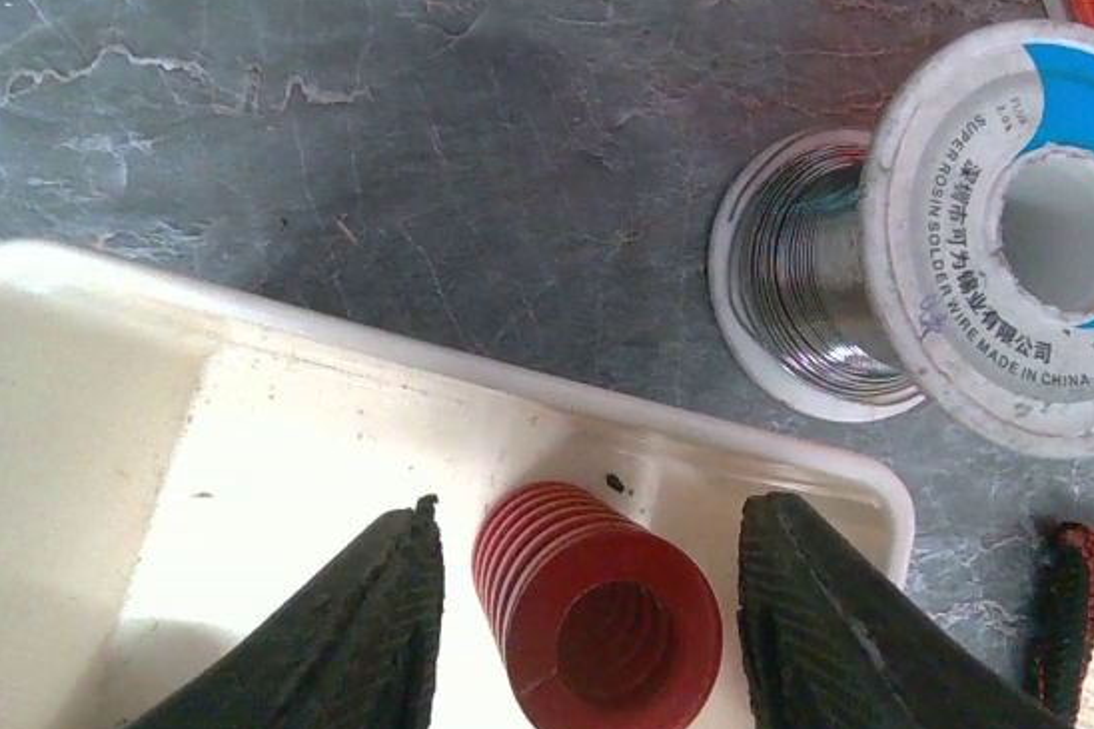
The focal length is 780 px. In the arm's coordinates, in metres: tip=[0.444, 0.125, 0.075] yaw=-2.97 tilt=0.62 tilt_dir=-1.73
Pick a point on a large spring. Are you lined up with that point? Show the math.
Large spring: pixel (601, 628)
Spot straight below the gripper: (549, 517)
Gap right in the picture: about 0.007 m
Gap up in the picture: about -0.016 m
Picture right, in the arm's axes = (cos(yaw), sin(yaw)) = (cos(-2.97), sin(-2.97)) = (-0.985, -0.171)
Picture up, in the arm's axes = (-sin(yaw), cos(yaw)) = (0.171, -0.985)
Move = gap right * picture right + gap up * picture up = 0.007 * (-0.985, -0.171) + (-0.016) * (0.171, -0.985) = (-0.010, 0.015) m
Goal = tip + move = (0.444, 0.125) + (-0.010, 0.015) = (0.434, 0.140) m
Length of the move = sqrt((-0.010)^2 + 0.015^2) = 0.018 m
Lined up (within 0.02 m)? 0.018 < 0.02, so yes
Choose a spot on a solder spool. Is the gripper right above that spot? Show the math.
Solder spool: pixel (1031, 238)
Spot straight below the gripper: (549, 517)
Gap right in the picture: about 0.068 m
Gap up in the picture: about 0.039 m
Picture right, in the arm's axes = (cos(yaw), sin(yaw)) = (cos(-2.97), sin(-2.97)) = (-0.985, -0.171)
Picture up, in the arm's axes = (-sin(yaw), cos(yaw)) = (0.171, -0.985)
Move = gap right * picture right + gap up * picture up = 0.068 * (-0.985, -0.171) + 0.039 * (0.171, -0.985) = (-0.060, -0.050) m
Goal = tip + move = (0.444, 0.125) + (-0.060, -0.050) = (0.384, 0.075) m
Length of the move = sqrt((-0.060)^2 + (-0.050)^2) = 0.078 m
Lined up (within 0.02 m)? 0.078 >= 0.02, so no
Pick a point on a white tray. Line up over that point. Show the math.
White tray: pixel (172, 460)
Spot straight below the gripper: (549, 517)
Gap right in the picture: about -0.060 m
Gap up in the picture: about 0.004 m
Picture right, in the arm's axes = (cos(yaw), sin(yaw)) = (cos(-2.97), sin(-2.97)) = (-0.985, -0.171)
Picture up, in the arm's axes = (-sin(yaw), cos(yaw)) = (0.171, -0.985)
Move = gap right * picture right + gap up * picture up = -0.060 * (-0.985, -0.171) + 0.004 * (0.171, -0.985) = (0.060, 0.006) m
Goal = tip + move = (0.444, 0.125) + (0.060, 0.006) = (0.504, 0.131) m
Length of the move = sqrt(0.060^2 + 0.006^2) = 0.060 m
Lined up before the move (within 0.02 m)? 0.060 >= 0.02, so no
